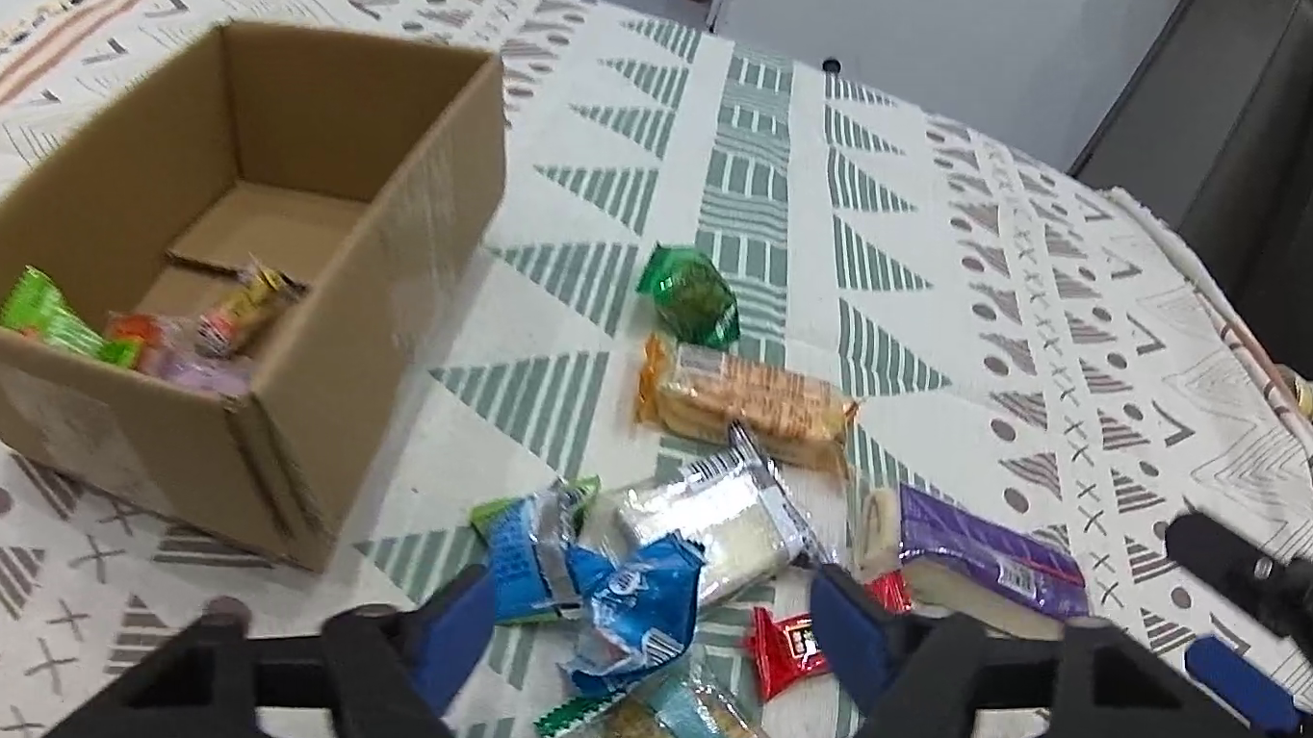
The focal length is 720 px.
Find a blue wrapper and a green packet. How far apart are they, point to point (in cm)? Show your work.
Blue wrapper: pixel (607, 582), depth ≈ 21.1 cm
Green packet: pixel (689, 293), depth ≈ 31.9 cm
Gap in the image plane ≈ 10.8 cm
Depth gap = 31.9 − 21.1 = 10.8 cm
Straight-line distance = √(gap in the image plane² + depth gap²) = √(10.8² + 10.8²) = 15.3 cm
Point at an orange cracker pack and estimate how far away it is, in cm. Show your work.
Pixel: (742, 404)
Opposite edges: (639, 377), (845, 433)
Span in the image = √((845 − 639)² + (433 − 377)²) = 213 px
True span ≈ 8.9 cm
Distance = focal length × true span / span in the image = 720 × 8.9 / 213 = 30.1 cm
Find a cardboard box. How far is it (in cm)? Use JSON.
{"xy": [260, 438], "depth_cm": 15.3}
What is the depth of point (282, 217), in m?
0.310
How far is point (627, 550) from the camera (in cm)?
24.9
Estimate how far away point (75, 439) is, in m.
0.166
